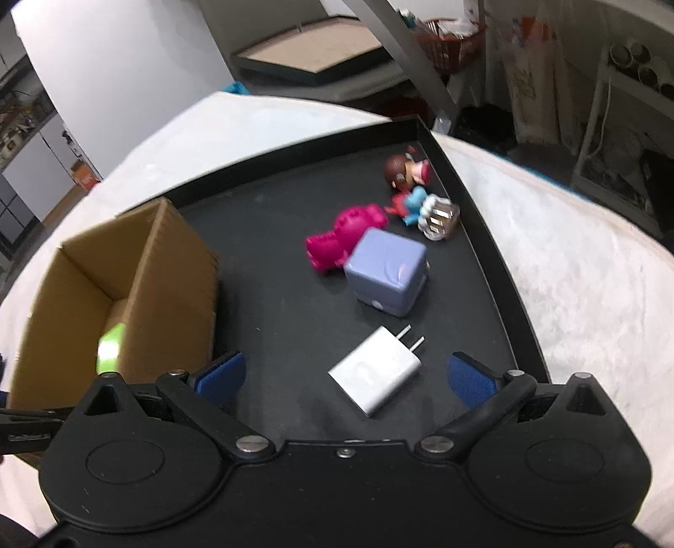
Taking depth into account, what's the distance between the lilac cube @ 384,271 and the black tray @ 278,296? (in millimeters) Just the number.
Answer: 96
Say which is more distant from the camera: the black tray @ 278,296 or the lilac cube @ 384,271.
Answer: black tray
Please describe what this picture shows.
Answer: A robotic gripper is positioned above a dark tray holding several small objects, with an open cardboard box to the left.
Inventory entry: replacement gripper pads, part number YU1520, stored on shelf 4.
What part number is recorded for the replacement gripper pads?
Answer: The recorded part number is YU1520.
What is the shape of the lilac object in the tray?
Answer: A cube with rounded edges
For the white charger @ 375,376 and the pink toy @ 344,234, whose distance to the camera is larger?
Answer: pink toy
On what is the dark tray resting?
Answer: The tray rests on a surface covered with a white cloth or sheet.
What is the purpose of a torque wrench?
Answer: A torque wrench is used to tighten a fastener to a specified torque.
